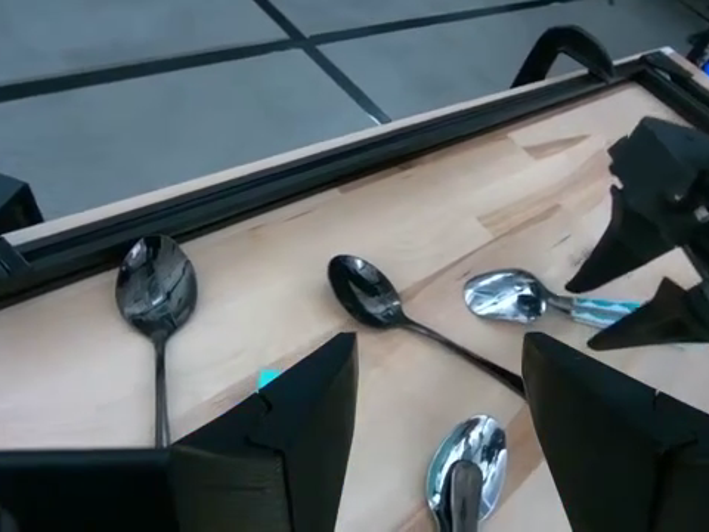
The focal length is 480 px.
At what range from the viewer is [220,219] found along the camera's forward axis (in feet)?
1.002

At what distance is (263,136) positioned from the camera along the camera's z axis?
1.596m

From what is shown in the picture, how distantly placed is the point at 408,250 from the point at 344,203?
0.057 metres

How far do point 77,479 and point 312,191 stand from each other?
31.5 centimetres

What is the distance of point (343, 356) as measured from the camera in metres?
0.091

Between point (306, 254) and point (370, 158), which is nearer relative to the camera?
point (306, 254)

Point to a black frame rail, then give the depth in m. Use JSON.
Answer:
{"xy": [365, 147], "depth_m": 0.364}

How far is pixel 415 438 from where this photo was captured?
0.831ft

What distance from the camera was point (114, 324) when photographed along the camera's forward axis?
10.07 inches

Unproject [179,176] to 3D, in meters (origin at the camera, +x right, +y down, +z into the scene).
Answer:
(-0.496, -0.255, 1.414)

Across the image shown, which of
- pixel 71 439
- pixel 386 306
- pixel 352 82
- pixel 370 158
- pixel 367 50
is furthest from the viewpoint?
pixel 367 50

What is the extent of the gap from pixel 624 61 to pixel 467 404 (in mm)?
546

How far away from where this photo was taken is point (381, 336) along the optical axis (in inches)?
11.30

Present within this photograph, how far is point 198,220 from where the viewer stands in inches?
11.54

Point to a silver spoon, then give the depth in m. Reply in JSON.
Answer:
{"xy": [464, 452], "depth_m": 0.237}

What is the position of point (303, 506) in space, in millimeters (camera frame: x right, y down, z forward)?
(-7, 34, 67)

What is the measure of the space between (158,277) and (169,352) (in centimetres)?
3.9

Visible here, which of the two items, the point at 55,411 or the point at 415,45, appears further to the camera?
the point at 415,45

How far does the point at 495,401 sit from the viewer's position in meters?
0.277
